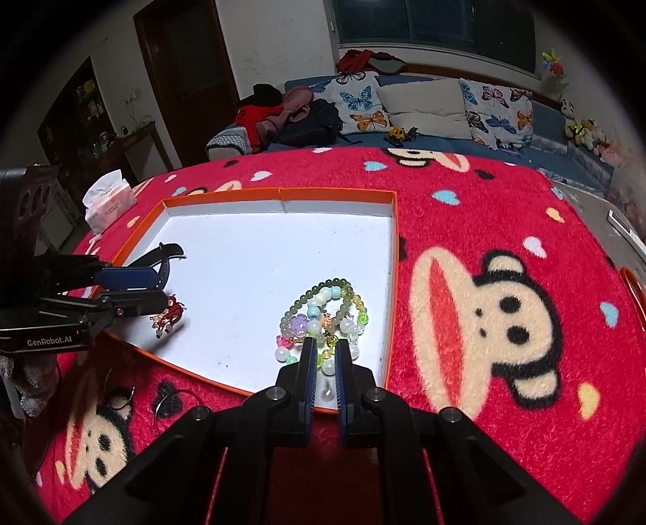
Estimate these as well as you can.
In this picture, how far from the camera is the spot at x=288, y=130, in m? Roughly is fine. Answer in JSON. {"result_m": 1.23}
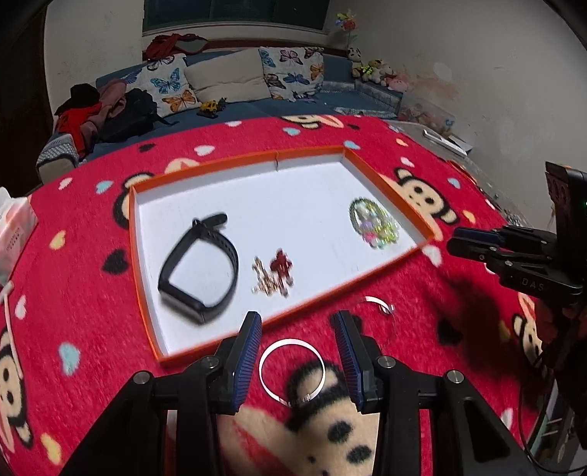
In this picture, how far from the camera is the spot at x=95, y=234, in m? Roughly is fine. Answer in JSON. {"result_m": 0.20}
